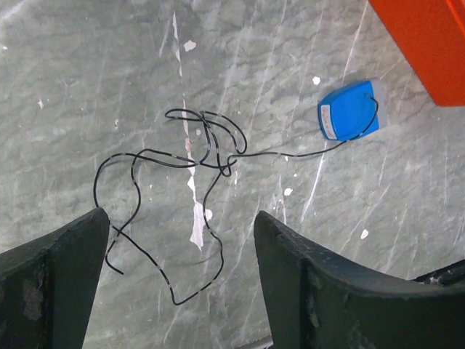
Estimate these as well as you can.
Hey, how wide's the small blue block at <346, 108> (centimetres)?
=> Roughly 6 cm.
